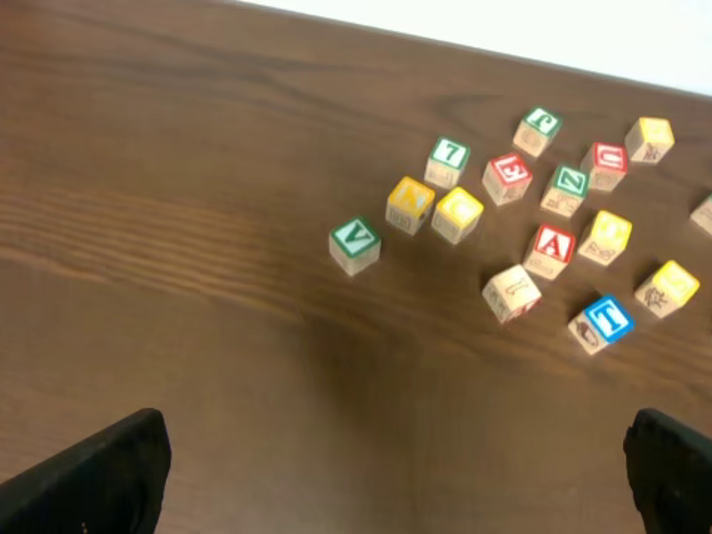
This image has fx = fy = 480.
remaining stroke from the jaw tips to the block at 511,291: 25 centimeters
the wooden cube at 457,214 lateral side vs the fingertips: right
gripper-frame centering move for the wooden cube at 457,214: right by 5 centimeters, down by 6 centimeters
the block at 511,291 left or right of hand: right
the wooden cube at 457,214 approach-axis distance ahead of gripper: 30 centimeters
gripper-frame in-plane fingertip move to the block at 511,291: right by 9 centimeters, down by 10 centimeters
